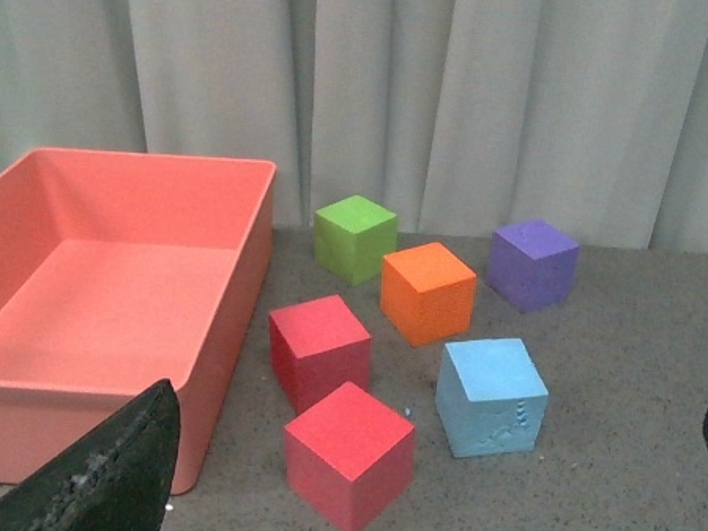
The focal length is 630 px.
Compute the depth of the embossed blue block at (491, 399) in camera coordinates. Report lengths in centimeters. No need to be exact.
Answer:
41cm
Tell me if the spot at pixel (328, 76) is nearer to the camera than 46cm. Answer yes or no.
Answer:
No
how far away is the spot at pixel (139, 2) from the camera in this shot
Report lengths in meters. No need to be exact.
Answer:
0.62m
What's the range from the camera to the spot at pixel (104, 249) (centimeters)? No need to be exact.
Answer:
67cm
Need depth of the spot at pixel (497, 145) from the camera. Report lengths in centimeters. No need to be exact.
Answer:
66cm
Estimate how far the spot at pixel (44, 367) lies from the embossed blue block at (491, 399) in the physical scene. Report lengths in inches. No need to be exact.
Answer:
14in
